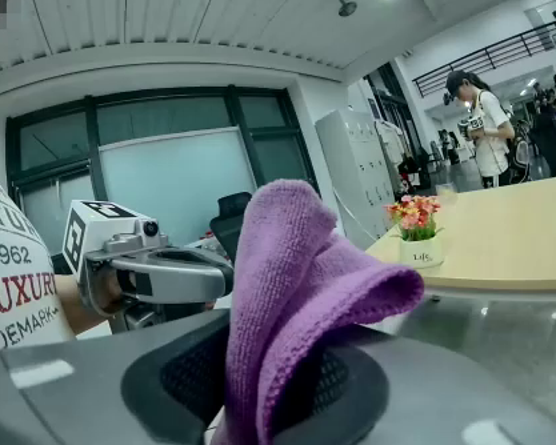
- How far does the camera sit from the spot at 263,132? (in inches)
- 107.0 in
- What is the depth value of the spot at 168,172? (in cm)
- 206.4 cm
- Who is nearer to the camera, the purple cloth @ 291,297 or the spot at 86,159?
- The purple cloth @ 291,297
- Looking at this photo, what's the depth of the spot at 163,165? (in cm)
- 203.1 cm
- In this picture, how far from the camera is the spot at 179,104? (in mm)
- 2193 mm
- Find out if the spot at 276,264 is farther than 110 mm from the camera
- Nope
